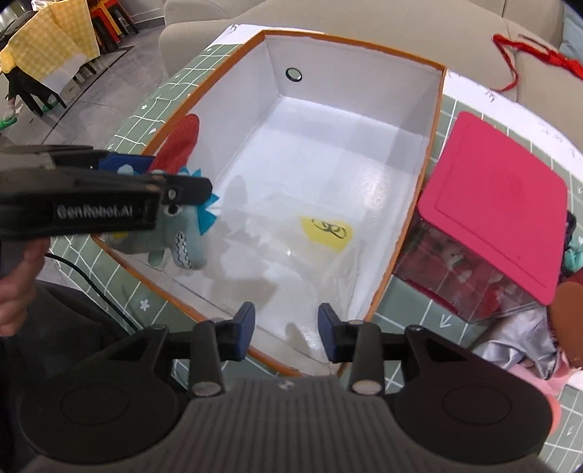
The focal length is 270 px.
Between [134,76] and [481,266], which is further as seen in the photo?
[134,76]

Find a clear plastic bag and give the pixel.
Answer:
[310, 255]

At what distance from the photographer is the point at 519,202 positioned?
13.9 cm

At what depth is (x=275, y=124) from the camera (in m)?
0.342

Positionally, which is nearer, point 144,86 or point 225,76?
point 225,76

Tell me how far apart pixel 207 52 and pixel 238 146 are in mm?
338

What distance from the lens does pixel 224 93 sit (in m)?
0.261

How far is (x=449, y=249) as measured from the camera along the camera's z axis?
0.545 ft

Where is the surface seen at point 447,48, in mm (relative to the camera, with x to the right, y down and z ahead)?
(317, -385, 393)

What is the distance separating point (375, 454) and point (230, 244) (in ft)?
0.864

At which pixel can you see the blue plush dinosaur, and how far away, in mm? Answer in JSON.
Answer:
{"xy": [182, 233], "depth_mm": 163}

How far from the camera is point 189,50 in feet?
2.121

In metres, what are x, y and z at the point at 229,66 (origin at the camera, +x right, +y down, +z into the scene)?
(-0.065, -0.182, 0.246)

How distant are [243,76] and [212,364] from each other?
303 millimetres

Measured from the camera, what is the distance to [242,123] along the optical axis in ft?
1.030

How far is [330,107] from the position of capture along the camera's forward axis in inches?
13.33

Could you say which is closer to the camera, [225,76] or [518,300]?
[518,300]

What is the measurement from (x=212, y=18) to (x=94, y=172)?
2.599 feet

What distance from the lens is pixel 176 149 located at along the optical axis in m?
0.190
